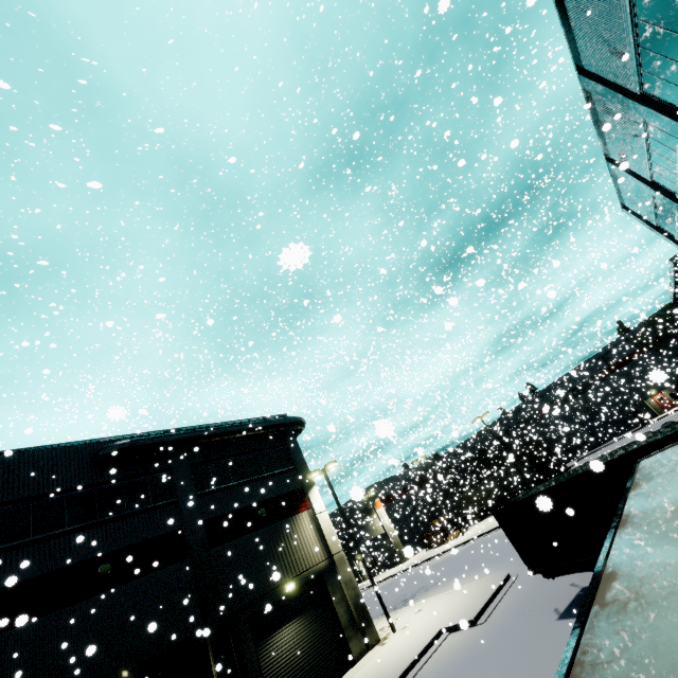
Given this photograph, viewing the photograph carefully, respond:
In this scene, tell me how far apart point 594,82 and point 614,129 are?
13.3 ft

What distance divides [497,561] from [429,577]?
31.9 ft

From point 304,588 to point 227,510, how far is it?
628cm

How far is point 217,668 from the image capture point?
7918 mm

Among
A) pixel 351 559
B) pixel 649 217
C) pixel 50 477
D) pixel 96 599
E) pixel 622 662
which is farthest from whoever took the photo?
pixel 351 559

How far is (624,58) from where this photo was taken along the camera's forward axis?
660cm

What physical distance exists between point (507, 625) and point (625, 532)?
14.6 m

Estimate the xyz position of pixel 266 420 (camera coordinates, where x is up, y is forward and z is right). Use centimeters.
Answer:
(-569, 2381, -510)

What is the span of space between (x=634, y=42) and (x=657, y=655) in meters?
15.1

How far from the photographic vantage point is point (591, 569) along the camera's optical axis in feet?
36.2

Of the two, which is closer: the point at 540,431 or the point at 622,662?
the point at 622,662

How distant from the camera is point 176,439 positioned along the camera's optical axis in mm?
19062

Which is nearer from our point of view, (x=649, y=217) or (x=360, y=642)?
(x=360, y=642)

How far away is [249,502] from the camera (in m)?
20.4

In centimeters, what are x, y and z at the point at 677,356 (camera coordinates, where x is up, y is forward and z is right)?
(-236, 4569, 4562)

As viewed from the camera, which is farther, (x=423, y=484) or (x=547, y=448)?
(x=423, y=484)

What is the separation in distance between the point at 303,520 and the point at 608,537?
70.7 ft

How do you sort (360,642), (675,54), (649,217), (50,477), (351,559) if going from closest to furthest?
(675,54) < (50,477) < (360,642) < (649,217) < (351,559)

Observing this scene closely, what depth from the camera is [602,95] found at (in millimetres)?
13375

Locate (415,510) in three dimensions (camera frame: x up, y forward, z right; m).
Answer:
(-27.69, 54.88, 12.43)

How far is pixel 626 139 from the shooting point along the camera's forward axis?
15.6 metres

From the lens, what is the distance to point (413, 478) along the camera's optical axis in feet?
196

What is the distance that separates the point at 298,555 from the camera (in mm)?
20016
